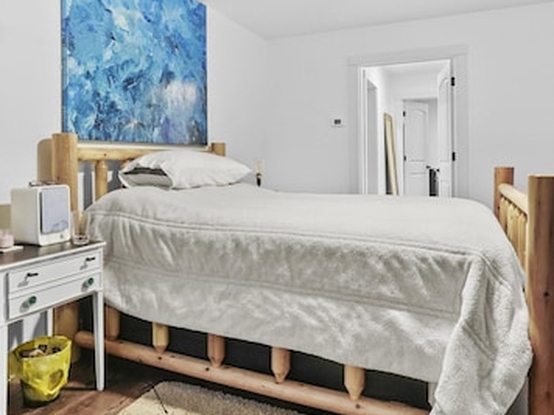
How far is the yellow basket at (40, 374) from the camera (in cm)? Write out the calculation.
Opposite edges: (40, 336), (40, 405)
Actual size ≈ 28.5 cm
Apparent size = 405 - 336 = 69 px
Focal length ≈ 450 px
Distance = focal length * actual size / apparent size = 450 * 28.5 / 69 = 185.9 cm
